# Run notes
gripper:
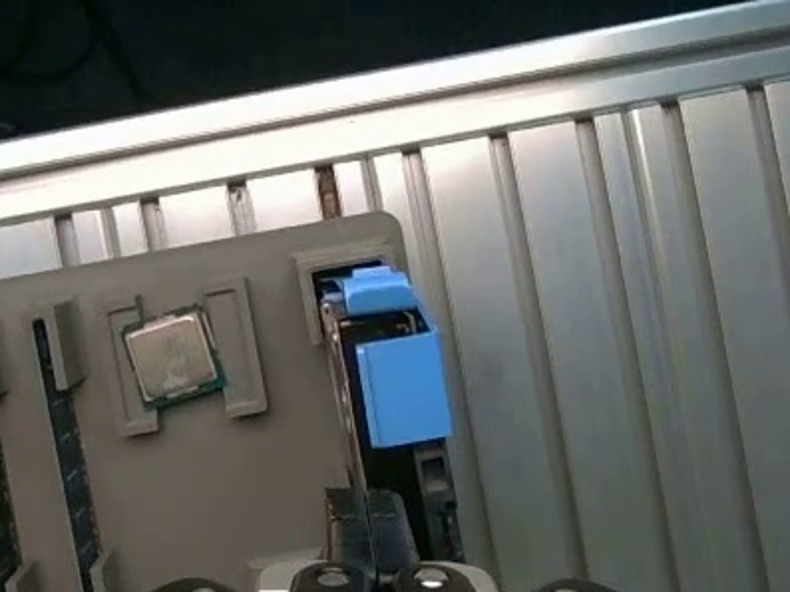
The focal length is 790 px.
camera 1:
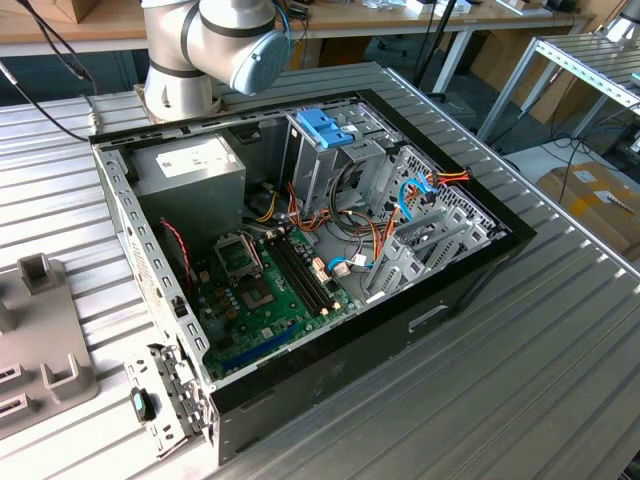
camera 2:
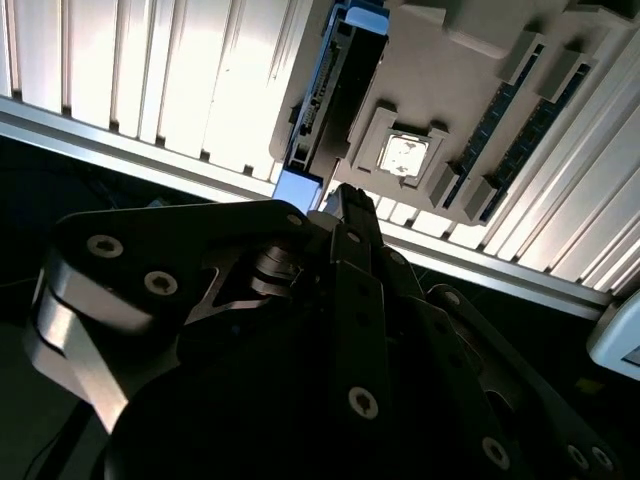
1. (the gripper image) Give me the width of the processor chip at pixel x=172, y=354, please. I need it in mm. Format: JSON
{"result_mm": 35}
